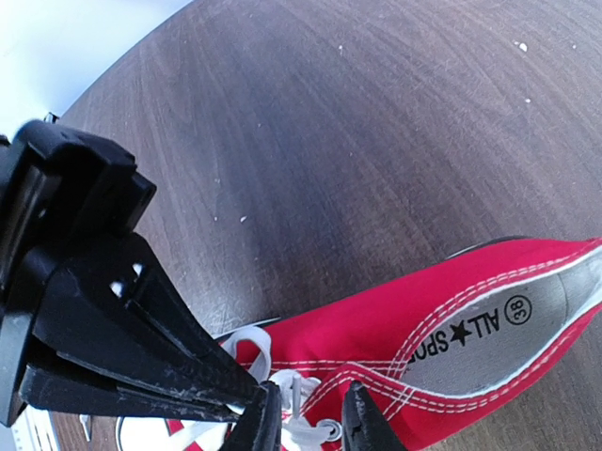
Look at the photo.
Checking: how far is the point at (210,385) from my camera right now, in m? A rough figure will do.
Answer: The camera is 0.09 m from the point at (210,385).
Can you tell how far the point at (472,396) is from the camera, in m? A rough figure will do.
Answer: Its depth is about 0.08 m.
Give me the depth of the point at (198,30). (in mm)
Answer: The point at (198,30) sits about 308 mm away.
